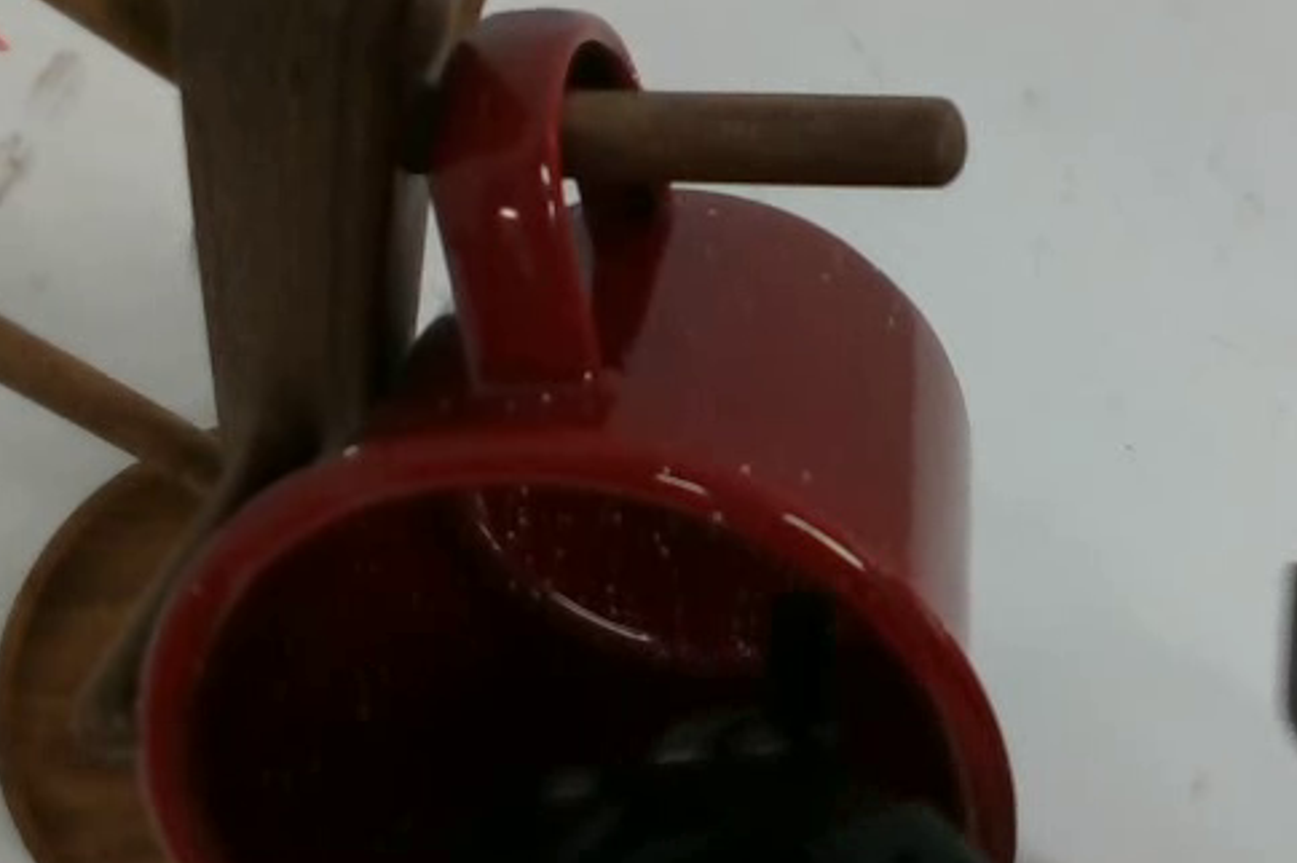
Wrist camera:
I need the length of the wooden peg.
Answer: 0.043m.
